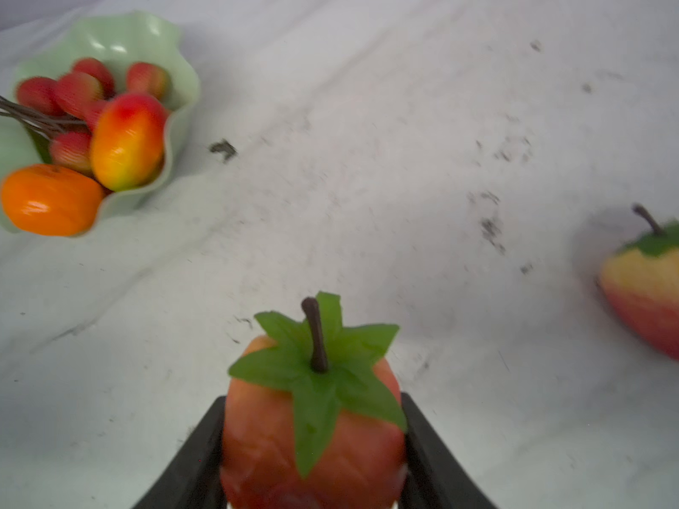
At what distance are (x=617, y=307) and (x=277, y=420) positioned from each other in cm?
22.5

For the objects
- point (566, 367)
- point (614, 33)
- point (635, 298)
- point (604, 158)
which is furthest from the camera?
point (614, 33)

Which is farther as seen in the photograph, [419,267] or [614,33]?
[614,33]

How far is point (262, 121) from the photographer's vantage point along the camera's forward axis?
28.5 cm

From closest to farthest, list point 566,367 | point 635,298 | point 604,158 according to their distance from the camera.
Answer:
point 635,298 < point 566,367 < point 604,158

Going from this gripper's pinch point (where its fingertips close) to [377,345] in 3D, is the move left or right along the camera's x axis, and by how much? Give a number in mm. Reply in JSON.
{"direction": "right", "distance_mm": 22}

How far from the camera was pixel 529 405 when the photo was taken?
204 mm

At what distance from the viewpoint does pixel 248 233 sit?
25.5 cm

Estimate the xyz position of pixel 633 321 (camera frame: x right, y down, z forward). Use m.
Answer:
(0.173, 0.037, 0.192)

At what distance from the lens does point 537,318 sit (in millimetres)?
216

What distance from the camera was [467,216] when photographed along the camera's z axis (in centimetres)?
23.9

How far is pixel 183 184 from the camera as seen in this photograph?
10.90 inches

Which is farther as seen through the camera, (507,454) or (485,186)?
(485,186)

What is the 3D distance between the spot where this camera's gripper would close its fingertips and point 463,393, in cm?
15.3

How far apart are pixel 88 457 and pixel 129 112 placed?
266 mm

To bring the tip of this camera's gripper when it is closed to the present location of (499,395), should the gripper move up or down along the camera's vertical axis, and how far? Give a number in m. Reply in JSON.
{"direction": "down", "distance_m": 0.040}

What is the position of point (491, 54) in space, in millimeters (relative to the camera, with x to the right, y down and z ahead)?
(138, -173, 274)

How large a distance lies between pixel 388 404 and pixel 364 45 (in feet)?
1.062

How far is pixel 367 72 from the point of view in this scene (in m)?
0.285

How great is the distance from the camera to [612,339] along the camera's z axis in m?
0.209

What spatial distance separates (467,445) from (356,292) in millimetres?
118

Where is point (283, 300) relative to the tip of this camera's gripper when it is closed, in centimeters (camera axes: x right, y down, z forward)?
(-3.7, -1.2, 14.2)

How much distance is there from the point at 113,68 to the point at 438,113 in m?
0.341

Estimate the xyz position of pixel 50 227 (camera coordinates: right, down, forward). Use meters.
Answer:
(-0.214, -0.019, 0.189)

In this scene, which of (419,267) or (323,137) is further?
(323,137)

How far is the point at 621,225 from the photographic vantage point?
226 millimetres

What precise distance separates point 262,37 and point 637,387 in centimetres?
42.8
